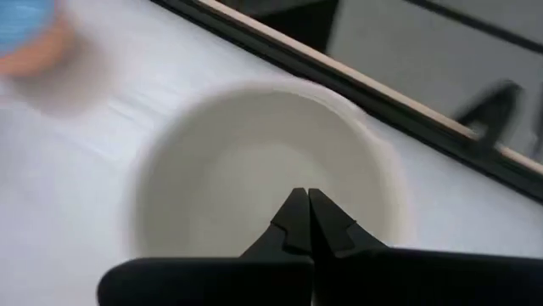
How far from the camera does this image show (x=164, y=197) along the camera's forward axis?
0.202 m

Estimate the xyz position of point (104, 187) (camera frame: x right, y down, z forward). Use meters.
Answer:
(-0.170, 0.034, 0.279)

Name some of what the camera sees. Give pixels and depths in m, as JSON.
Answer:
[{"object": "grey-beige bowl", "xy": [264, 161], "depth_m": 0.253}]

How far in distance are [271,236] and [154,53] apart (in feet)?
1.152

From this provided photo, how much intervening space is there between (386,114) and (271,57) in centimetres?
14.8

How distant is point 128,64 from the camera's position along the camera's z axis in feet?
1.128

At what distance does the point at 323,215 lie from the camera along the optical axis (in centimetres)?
7.9

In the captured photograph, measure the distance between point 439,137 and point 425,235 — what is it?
10.4cm

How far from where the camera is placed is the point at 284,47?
0.319m

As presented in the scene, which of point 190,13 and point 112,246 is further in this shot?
point 190,13

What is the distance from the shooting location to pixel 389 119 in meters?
0.301

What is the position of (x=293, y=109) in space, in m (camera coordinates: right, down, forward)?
(0.018, -0.037, 0.228)

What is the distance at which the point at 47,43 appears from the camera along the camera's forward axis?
0.305 m

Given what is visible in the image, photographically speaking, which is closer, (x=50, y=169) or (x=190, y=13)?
(x=50, y=169)

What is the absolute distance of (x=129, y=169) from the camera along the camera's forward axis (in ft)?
0.938

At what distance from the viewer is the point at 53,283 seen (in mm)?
243

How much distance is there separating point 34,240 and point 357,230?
0.318 meters
